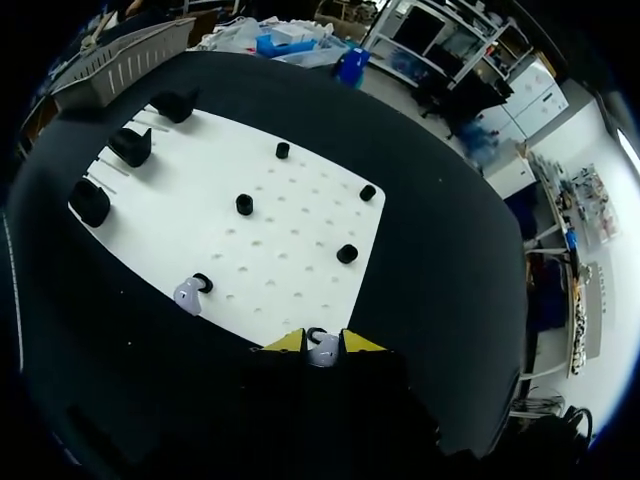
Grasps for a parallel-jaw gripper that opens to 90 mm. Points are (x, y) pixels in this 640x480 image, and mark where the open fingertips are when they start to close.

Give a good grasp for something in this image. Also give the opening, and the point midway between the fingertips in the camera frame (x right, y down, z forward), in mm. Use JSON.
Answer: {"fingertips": [[174, 287], [225, 299]], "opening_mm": 36, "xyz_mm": [-77, 26, 112]}

